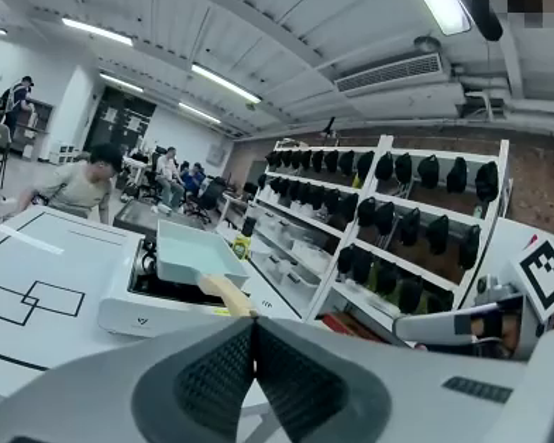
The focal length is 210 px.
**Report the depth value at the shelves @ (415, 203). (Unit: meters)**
1.52

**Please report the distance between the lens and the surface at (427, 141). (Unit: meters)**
2.14

